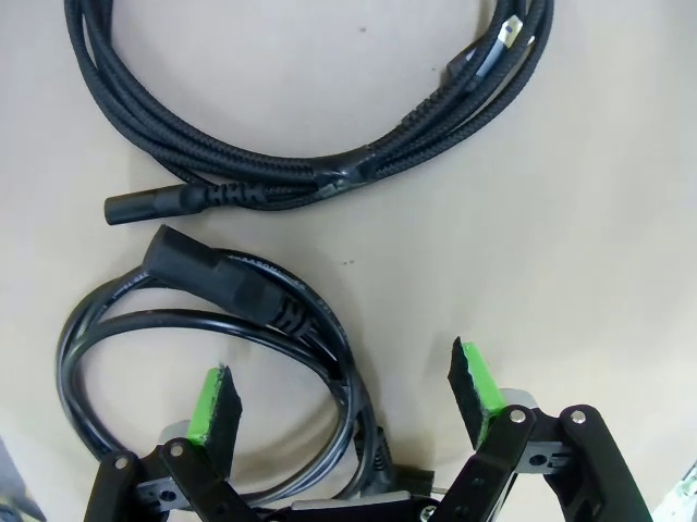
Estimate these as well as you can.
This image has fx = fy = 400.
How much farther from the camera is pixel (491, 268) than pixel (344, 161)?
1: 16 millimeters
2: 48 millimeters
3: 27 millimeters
3
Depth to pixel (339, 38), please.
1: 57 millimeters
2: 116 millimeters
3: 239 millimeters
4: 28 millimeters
2
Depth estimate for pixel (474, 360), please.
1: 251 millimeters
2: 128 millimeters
2
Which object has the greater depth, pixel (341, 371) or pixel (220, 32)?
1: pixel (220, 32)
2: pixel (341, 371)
2
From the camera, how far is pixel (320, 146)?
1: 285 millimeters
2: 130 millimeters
2
